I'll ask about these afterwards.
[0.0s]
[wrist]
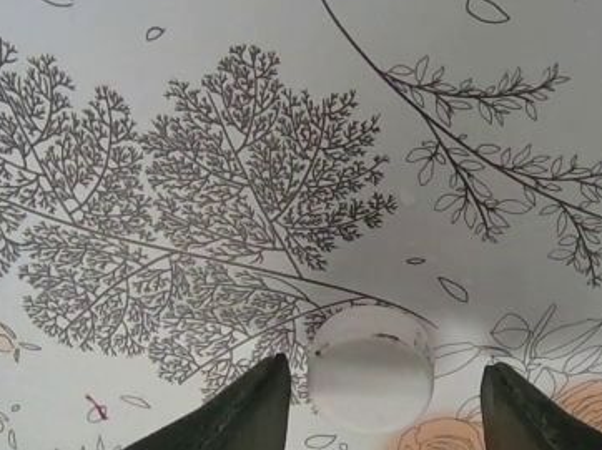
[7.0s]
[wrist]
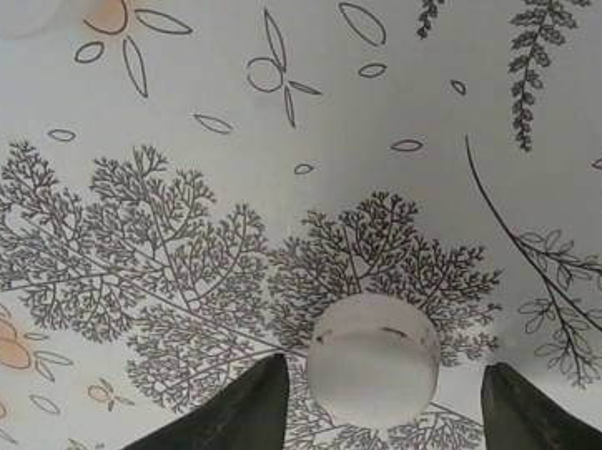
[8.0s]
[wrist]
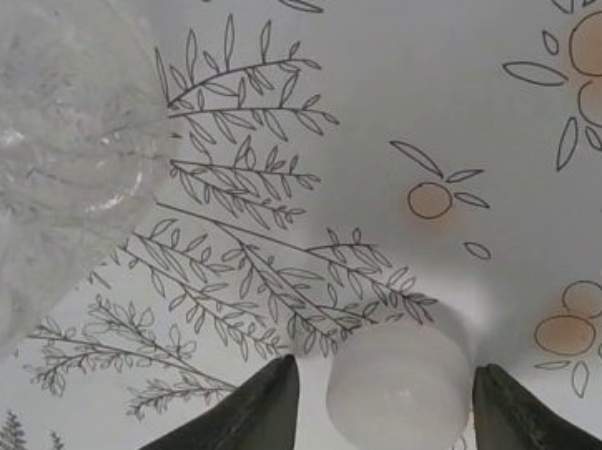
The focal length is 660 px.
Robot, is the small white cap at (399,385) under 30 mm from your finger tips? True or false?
True.
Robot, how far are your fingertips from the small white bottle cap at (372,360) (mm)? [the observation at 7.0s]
Around 14 mm to the small white bottle cap at (372,360).
